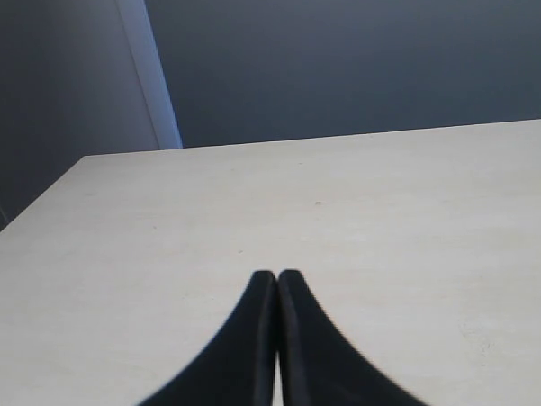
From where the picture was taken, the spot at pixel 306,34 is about 89.1cm away.
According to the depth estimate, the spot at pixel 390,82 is 93.6cm from the camera.
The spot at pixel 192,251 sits 48.0cm from the camera.
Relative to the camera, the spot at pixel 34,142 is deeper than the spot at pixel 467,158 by 49.4cm.
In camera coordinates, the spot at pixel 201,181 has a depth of 62.1cm.
